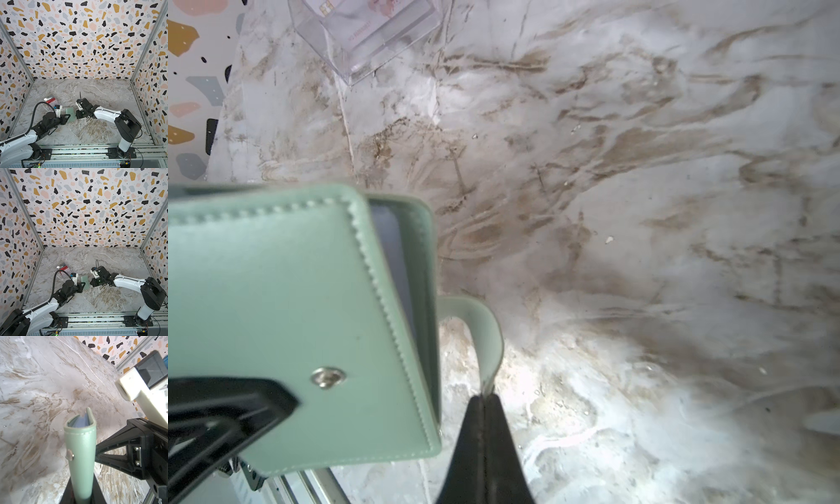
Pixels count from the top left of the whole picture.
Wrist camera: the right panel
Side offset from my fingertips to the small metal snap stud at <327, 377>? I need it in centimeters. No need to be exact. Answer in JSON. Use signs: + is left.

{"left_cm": 4}

